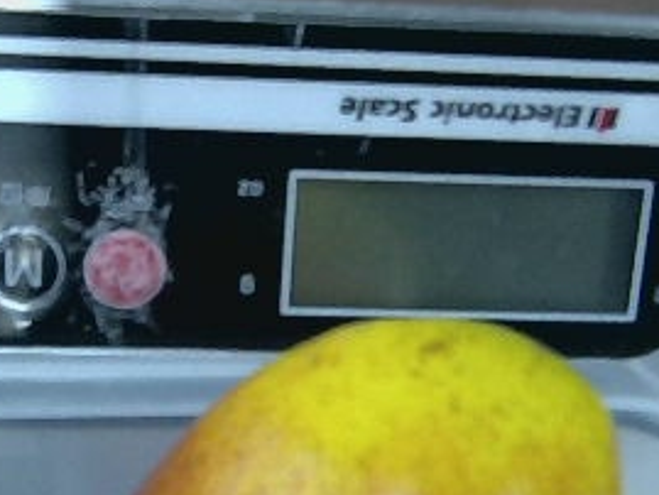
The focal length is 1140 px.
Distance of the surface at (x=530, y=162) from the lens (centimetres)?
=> It's 17.1 cm away.
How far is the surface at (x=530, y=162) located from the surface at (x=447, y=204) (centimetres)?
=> The distance is about 1.4 cm.
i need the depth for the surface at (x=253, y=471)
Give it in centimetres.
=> The depth is 12.3 cm.
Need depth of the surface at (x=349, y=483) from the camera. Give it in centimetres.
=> Around 12.0 cm.
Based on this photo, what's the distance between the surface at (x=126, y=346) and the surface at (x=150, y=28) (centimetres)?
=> Looks like 4.6 cm.
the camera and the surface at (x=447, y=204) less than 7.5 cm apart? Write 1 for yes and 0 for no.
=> 0
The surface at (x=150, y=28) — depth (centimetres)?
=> Somewhere near 15.7 cm.
